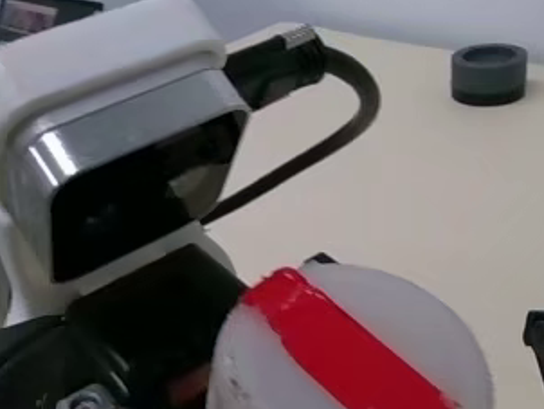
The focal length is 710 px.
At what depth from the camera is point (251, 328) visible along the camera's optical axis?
11.4 cm

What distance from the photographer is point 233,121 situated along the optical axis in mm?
142

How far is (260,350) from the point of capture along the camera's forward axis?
0.11 metres

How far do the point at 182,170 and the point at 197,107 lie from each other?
0.01 m

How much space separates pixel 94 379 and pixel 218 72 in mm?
79

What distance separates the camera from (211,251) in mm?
193

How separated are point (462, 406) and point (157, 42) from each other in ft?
0.28

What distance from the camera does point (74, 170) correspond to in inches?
4.79

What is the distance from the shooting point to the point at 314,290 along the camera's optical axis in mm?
115

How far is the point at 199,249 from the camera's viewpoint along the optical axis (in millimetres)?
186

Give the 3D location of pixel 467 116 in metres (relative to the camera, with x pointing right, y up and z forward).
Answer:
(0.171, 0.076, 0.643)

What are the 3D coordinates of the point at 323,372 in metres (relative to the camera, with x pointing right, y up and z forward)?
(0.008, -0.026, 0.107)

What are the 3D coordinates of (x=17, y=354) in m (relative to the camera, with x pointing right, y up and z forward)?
(-0.030, -0.018, 0.081)

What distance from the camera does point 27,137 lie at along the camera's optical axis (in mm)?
124

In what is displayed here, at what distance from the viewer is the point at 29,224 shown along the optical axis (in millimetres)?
137
